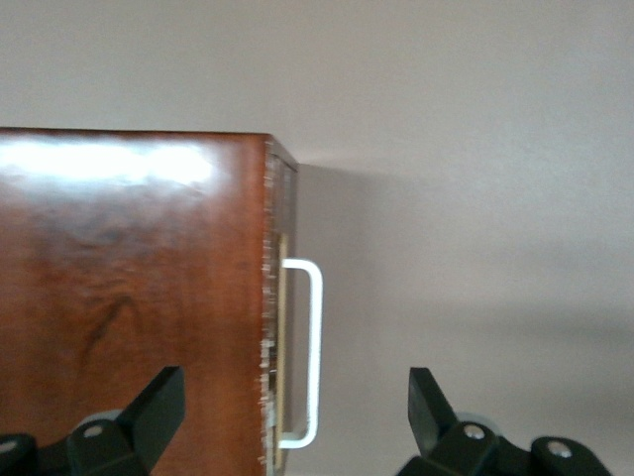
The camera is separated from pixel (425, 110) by 0.449 m.
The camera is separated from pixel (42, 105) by 0.465 m.
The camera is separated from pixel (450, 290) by 0.470 m.
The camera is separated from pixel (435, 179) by 0.458 m.
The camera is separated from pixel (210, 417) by 0.272 m.
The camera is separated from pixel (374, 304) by 0.476 m.
